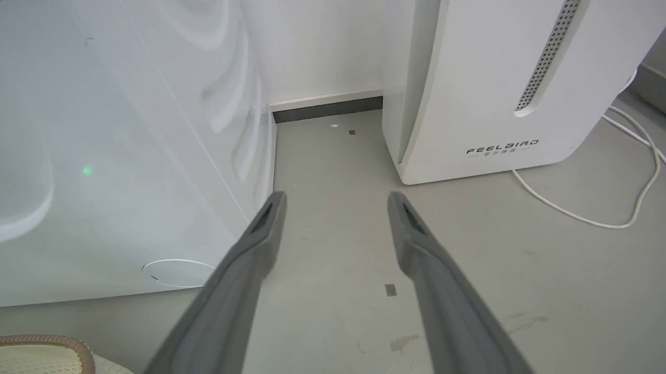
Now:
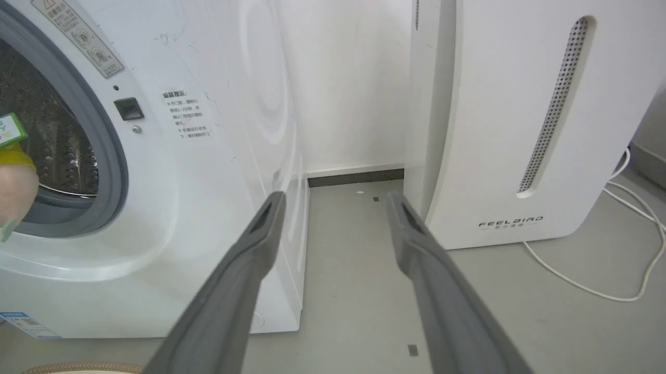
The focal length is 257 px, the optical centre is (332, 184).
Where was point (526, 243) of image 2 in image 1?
[516, 171]
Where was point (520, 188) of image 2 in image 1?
[518, 105]
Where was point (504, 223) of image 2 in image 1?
[495, 149]
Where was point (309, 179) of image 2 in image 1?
[274, 113]
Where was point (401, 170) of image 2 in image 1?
[380, 98]
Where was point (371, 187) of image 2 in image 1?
[347, 119]
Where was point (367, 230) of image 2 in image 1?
[342, 167]
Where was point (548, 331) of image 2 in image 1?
[535, 263]
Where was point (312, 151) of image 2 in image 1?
[275, 78]
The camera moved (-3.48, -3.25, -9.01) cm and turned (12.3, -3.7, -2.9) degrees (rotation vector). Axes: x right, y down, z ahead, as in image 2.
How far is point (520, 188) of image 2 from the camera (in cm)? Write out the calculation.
In image 1: (518, 105)
Lens distortion: small
Without the rotation = (518, 105) rotated by (-12.3, 3.7, 2.9) degrees = (539, 170)
Shift in x = 539 − 520 = 19 px
Pixels from centre = 539 − 332 = 207 px
Depth = (focal length × move right − pixels from centre × move ahead) / shift = (257 × (-3.48) − 207 × (-9.01)) / 19 = (-894.36 − (-1865.07)) / 19 = 970.71 / 19 = 51.1 cm
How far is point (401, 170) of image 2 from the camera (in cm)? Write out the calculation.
In image 1: (380, 98)
Lens distortion: small
Without the rotation = (380, 98) rotated by (-12.3, 3.7, 2.9) degrees = (398, 158)
Shift in y = 158 − 170 = -12 px
Pixels from centre = 158 − 184 = -26 px
Depth = (focal length × move down − pixels from centre × move ahead) / shift = (257 × (-3.25) − (-26) × (-9.01)) / (-12) = (-835.25 − 234.26) / (-12) = -1069.51 / (-12) = 89.1 cm
